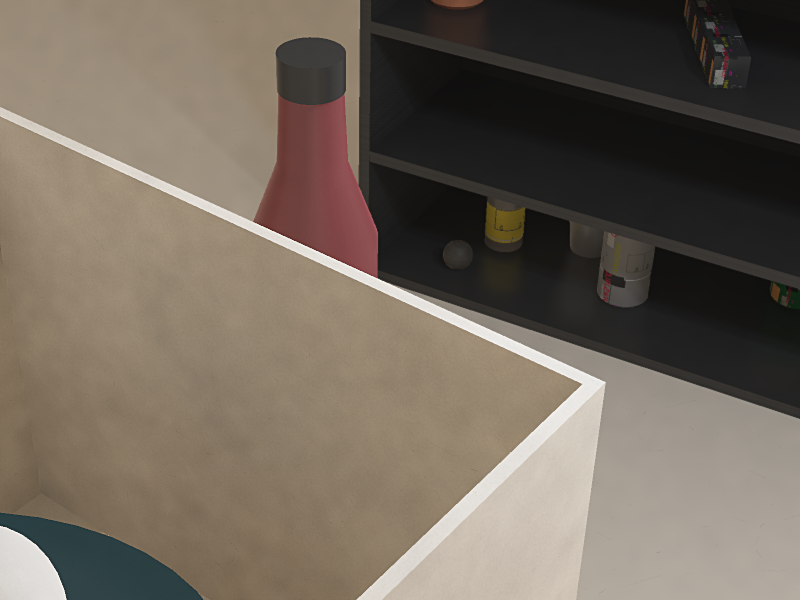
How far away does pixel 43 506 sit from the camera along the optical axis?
716mm

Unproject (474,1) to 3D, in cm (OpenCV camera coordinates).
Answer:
(9.0, -36.1, 175.7)

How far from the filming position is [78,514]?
0.710 meters

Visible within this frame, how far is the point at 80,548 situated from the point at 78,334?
98 mm

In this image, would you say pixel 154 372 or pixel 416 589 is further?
pixel 154 372

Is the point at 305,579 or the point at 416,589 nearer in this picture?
the point at 416,589

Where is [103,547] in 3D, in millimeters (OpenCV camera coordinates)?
(-119, 99, 583)

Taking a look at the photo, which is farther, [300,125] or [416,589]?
[300,125]

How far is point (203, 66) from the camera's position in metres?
2.433

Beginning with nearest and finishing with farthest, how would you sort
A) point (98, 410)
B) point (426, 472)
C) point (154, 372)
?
point (426, 472) → point (154, 372) → point (98, 410)

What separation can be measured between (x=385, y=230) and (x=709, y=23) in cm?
52.6

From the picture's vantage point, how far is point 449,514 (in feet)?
1.343

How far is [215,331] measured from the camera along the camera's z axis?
1.861 feet

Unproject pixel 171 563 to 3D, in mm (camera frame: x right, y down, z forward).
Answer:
(-106, 123, 675)

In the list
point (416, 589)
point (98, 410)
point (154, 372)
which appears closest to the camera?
point (416, 589)

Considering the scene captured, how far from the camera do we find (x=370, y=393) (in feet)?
1.726

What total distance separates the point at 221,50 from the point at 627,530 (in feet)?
4.144

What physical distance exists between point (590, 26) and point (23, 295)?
1201 mm

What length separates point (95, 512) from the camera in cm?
69.8

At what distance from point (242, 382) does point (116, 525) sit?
0.158 metres

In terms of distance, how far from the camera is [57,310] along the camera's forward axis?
63.3 centimetres

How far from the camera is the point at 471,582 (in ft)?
1.411

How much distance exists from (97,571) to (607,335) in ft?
4.299
